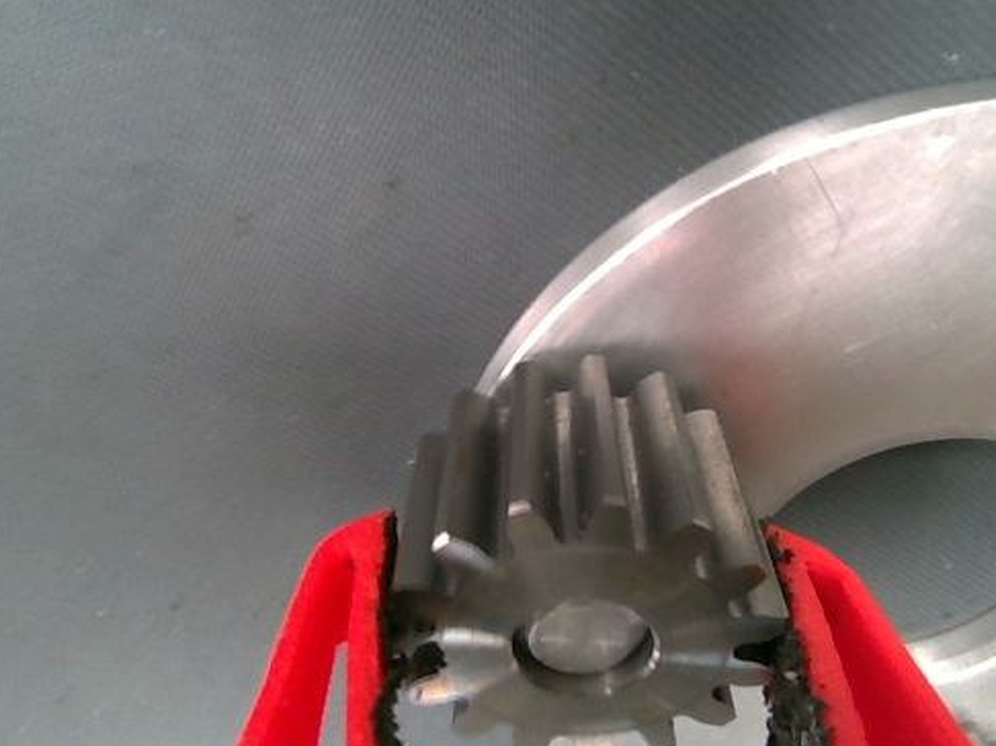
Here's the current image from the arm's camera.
Depth reading at the smaller gear at pixel (583,572)?
Answer:
79 millimetres.
I need the width of the smaller gear at pixel (583,572).
Answer:
37 millimetres.
